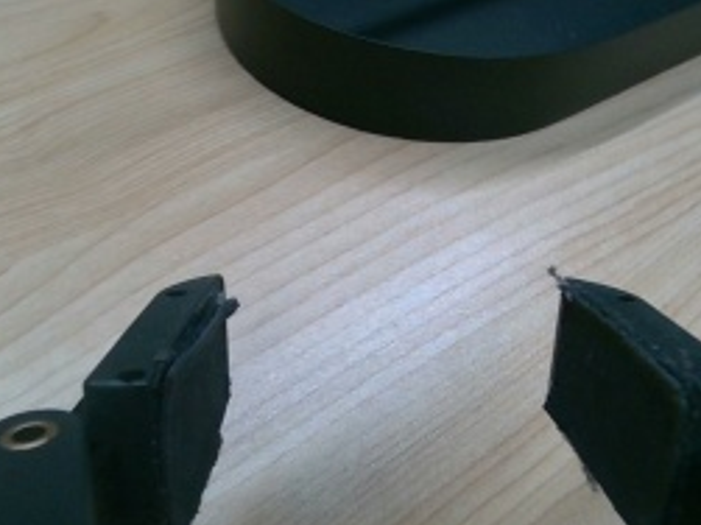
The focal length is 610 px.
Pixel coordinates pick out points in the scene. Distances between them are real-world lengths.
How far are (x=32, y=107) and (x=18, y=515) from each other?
0.16 meters

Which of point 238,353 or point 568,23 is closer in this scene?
point 238,353

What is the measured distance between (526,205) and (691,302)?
0.165 feet

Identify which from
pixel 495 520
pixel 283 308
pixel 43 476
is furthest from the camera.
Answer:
pixel 283 308

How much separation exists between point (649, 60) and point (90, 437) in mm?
214

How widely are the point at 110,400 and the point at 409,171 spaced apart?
0.13 metres

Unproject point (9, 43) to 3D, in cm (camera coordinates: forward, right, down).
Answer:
(20.3, -11.5, -7.4)

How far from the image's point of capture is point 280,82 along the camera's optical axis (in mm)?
193

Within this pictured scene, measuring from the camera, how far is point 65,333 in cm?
13.9

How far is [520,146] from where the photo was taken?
7.61 inches

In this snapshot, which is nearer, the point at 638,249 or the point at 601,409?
the point at 601,409

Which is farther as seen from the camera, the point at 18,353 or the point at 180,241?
the point at 180,241

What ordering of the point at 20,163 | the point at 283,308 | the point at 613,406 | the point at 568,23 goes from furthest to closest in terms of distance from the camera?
the point at 568,23, the point at 20,163, the point at 283,308, the point at 613,406

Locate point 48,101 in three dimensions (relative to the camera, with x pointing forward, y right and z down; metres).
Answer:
(0.187, -0.094, -0.050)

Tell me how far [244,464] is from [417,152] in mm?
108

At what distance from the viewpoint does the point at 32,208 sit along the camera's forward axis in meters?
0.16

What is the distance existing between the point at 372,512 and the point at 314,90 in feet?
0.41

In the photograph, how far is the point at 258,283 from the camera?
15.3 centimetres

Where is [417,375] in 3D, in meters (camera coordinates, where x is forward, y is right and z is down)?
(0.141, 0.016, 0.026)

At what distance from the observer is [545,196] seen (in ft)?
0.59

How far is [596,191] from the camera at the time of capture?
0.18 meters

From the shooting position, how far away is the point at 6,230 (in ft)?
0.51

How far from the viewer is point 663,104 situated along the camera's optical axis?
8.42 inches
